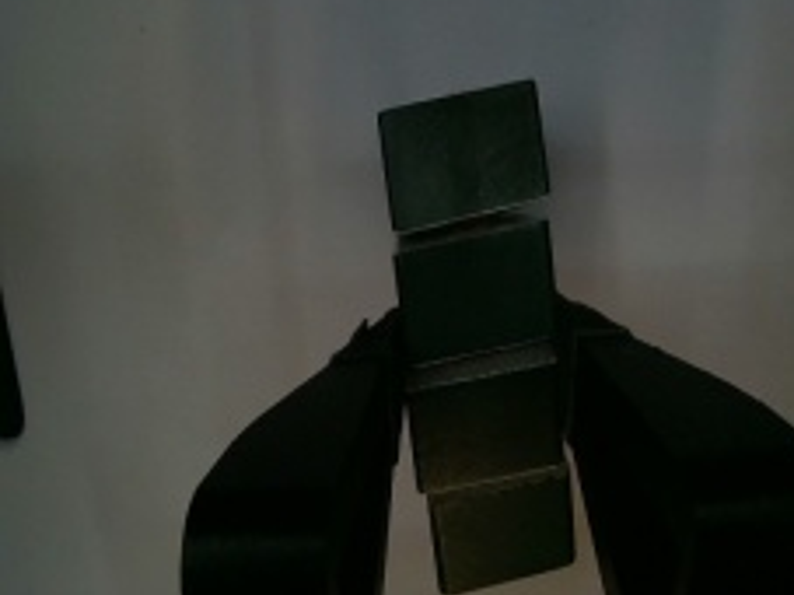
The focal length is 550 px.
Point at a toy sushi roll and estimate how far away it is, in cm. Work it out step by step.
Position in the image: (466, 169)
Endpoints: (385, 173), (543, 141)
Apparent size = sqrt((543 - 385)**2 + (173 - 141)**2) = 161 px
Physical size ~ 3.5 cm
Distance from the camera = focal length * physical size / apparent size = 550 * 3.5 / 161 = 12.0 cm
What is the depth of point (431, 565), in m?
0.198
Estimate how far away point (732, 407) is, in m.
0.085
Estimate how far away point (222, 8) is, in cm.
17.7
